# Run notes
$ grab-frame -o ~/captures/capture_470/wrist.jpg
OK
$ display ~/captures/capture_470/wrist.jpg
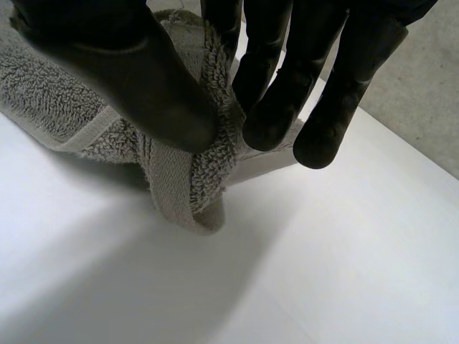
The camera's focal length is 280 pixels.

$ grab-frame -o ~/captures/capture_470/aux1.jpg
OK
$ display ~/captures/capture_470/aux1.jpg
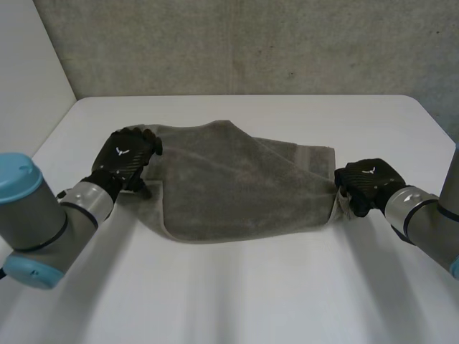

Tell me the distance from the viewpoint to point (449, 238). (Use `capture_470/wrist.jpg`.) approx. 0.33 meters
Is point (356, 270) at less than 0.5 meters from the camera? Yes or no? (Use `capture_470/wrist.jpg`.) yes
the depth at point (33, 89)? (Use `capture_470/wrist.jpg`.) approx. 0.18 meters
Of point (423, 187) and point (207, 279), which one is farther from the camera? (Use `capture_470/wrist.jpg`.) point (423, 187)
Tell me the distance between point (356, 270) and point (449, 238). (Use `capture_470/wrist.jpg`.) approx. 0.20 meters
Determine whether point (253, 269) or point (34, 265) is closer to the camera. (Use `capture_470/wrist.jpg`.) point (34, 265)
